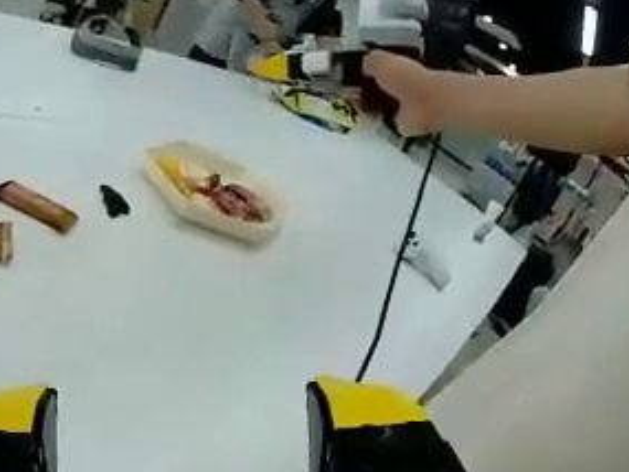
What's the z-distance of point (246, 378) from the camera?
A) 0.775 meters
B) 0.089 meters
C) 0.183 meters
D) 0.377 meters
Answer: D
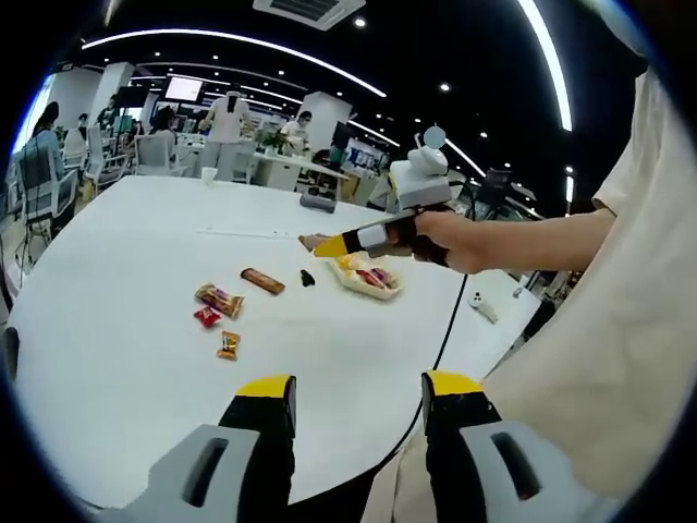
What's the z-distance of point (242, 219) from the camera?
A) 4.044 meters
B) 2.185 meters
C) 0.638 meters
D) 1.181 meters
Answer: C
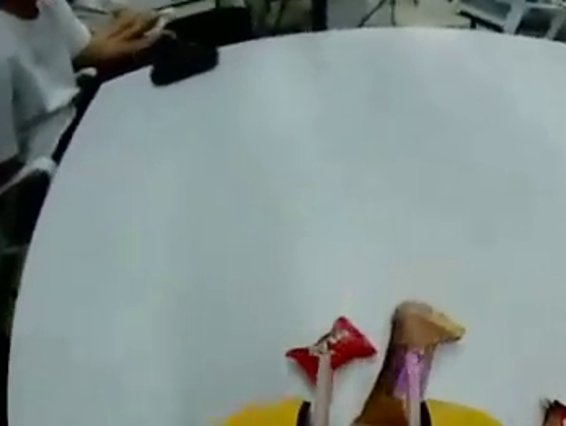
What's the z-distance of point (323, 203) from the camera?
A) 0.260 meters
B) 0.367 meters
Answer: A
